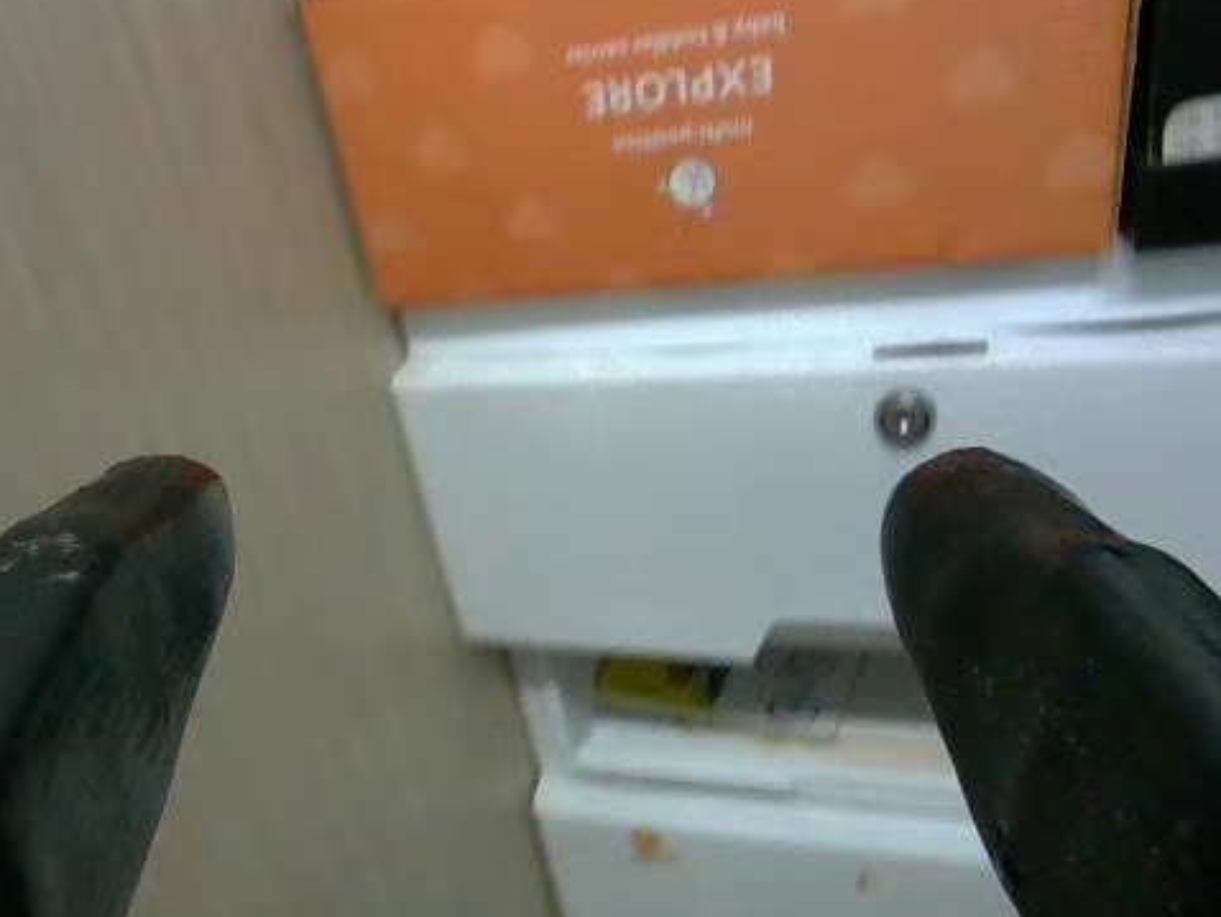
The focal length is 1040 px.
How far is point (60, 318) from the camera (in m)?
0.278
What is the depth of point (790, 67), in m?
0.329
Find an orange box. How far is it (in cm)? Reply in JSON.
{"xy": [859, 62], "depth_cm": 32.3}
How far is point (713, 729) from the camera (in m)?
0.533
